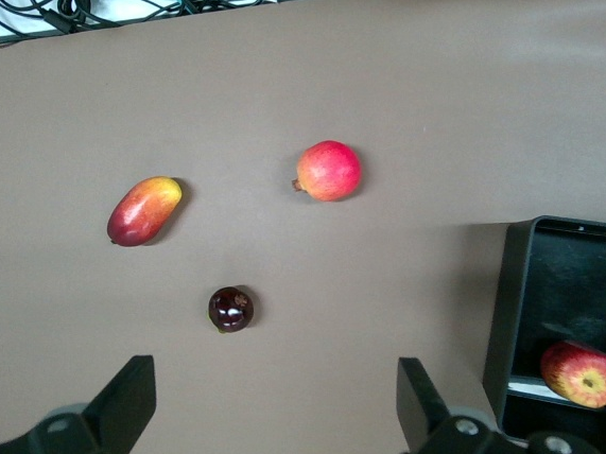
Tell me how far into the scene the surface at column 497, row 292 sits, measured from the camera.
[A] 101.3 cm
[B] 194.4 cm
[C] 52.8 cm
C
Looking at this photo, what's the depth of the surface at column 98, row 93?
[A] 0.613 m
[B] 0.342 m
A
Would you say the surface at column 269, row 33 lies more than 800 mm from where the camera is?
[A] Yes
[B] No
B
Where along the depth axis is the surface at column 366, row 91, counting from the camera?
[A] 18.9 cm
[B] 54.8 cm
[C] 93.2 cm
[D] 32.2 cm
B
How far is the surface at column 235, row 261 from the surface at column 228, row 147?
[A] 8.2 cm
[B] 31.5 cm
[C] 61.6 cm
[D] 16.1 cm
D
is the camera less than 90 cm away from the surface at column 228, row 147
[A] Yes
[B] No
A
